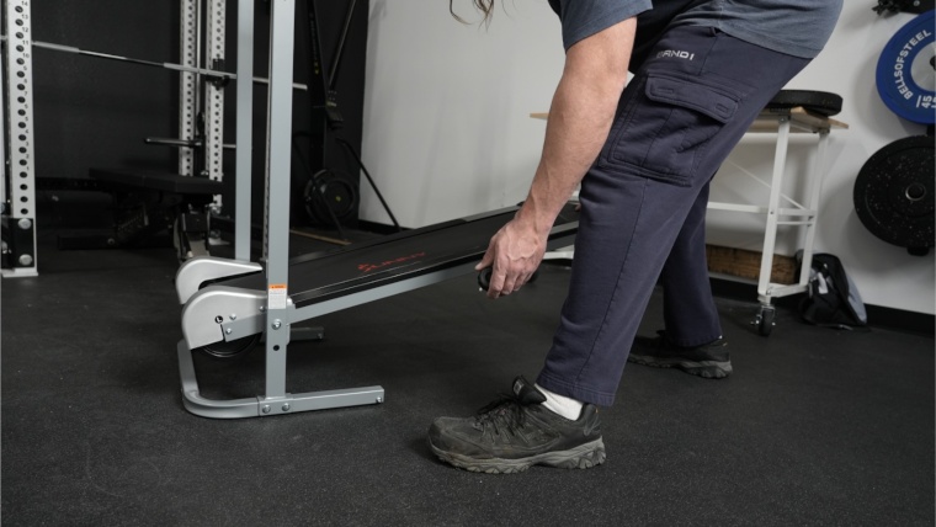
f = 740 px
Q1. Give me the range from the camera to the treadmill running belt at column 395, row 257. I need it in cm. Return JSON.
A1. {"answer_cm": 151.1}

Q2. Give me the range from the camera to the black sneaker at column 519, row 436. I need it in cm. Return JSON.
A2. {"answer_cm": 121.6}

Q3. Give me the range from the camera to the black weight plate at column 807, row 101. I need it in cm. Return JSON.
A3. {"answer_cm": 218.6}

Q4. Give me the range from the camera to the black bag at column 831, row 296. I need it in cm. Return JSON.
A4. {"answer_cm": 258.1}

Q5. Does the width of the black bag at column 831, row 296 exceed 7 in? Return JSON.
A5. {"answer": true}

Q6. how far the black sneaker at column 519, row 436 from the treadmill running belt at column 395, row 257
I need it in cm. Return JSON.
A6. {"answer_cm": 47.8}

